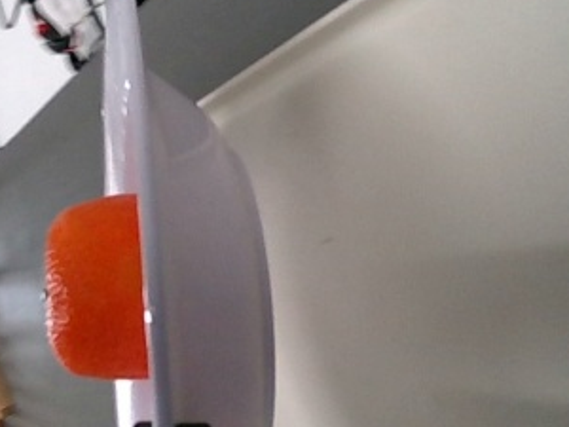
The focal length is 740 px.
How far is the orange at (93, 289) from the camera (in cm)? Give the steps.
Physical span ≈ 5.4 cm
Edge pixels: (88, 202), (99, 376)
Apparent span = √((99 - 88)² + (376 - 202)²) = 174 px
Depth = focal length · physical span / apparent span = 740 · 5.4 / 174 = 23.0 cm
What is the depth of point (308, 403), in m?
0.337
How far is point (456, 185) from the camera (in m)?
0.246
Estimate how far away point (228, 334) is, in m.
0.167
